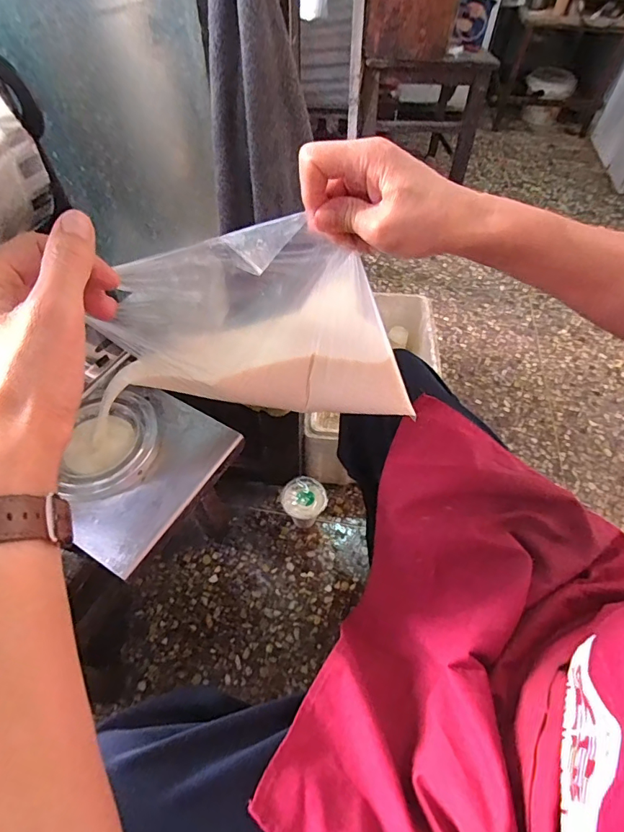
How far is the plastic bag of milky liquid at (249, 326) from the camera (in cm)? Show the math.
Edge pixels: (86, 321), (383, 321)
True span: about 26.1 cm
Span in the image = 383 - 86 = 297 px
Focal length: about 450 px
Depth = focal length * true span / span in the image = 450 * 26.1 / 297 = 39.5 cm
